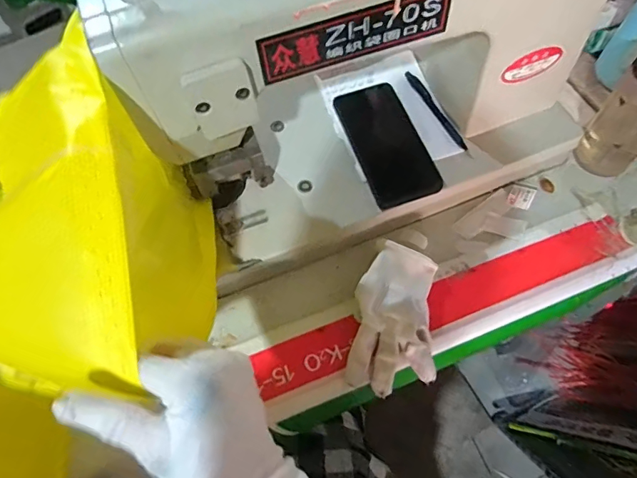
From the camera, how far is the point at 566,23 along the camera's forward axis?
44.8 cm

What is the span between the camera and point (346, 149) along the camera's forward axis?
0.54 m

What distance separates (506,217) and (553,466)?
0.56 m

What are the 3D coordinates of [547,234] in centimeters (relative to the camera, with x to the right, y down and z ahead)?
(27.3, -0.5, 54.0)

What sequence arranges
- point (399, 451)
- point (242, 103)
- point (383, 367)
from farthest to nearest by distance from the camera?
point (399, 451), point (383, 367), point (242, 103)

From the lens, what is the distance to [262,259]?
492 millimetres

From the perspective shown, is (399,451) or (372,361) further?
(399,451)

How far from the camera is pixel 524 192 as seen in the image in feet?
1.85

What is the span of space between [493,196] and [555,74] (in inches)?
5.96

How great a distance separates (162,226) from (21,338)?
20.3cm

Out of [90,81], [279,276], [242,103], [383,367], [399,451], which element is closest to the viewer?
[90,81]

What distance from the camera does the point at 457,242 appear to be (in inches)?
21.42

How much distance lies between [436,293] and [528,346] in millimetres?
800

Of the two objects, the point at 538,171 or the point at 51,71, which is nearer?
the point at 51,71

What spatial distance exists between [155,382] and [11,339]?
92 millimetres

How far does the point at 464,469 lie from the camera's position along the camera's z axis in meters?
1.09

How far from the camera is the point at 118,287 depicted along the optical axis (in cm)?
27.4

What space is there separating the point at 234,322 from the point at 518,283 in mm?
323

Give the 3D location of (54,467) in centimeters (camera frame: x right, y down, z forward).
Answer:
(-24.3, 21.0, 41.9)

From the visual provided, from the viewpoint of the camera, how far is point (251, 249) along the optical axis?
19.54 inches

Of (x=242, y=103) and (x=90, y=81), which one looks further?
(x=242, y=103)

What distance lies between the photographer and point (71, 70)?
1.028 feet

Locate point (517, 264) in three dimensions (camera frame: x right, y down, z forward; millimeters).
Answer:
(230, 29, 523)
